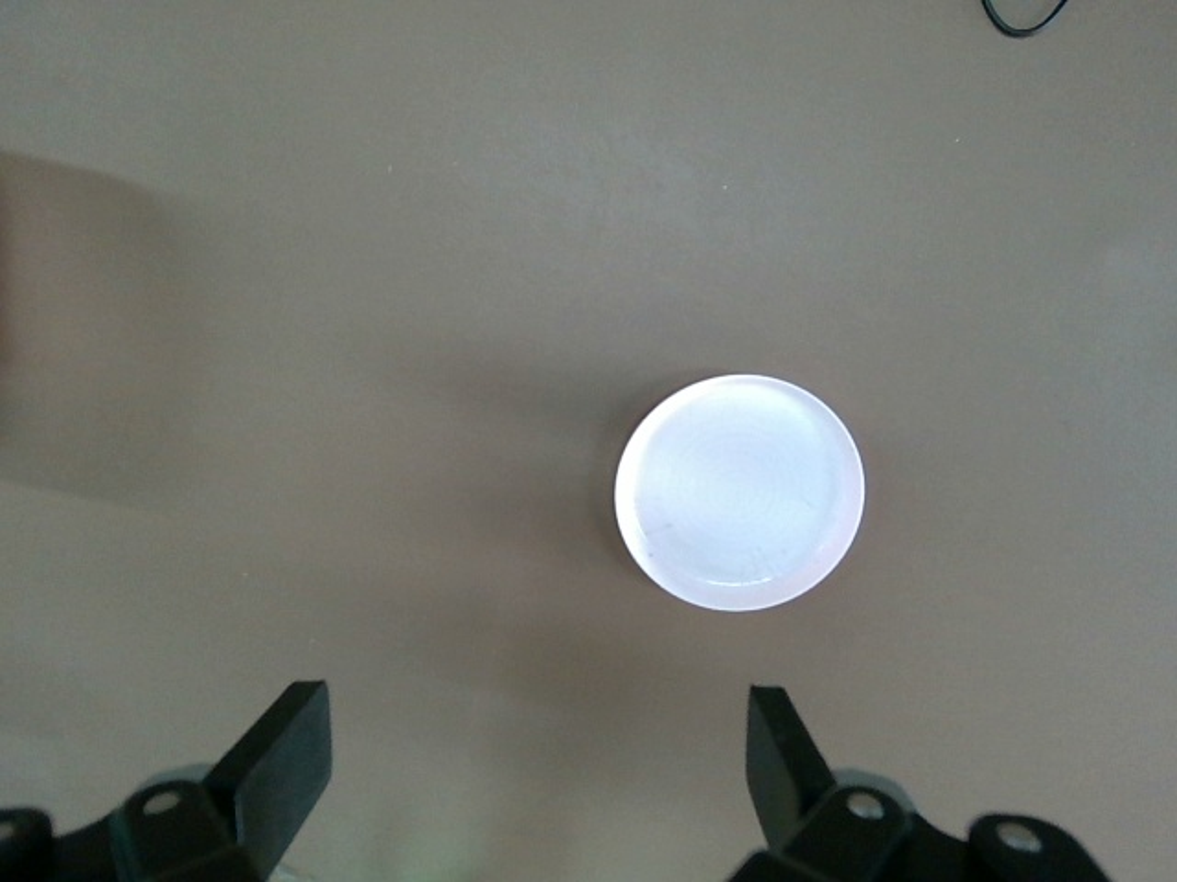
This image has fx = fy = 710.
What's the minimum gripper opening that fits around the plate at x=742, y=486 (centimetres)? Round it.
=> It's about 18 centimetres across.
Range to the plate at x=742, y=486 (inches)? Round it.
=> About 21 inches.
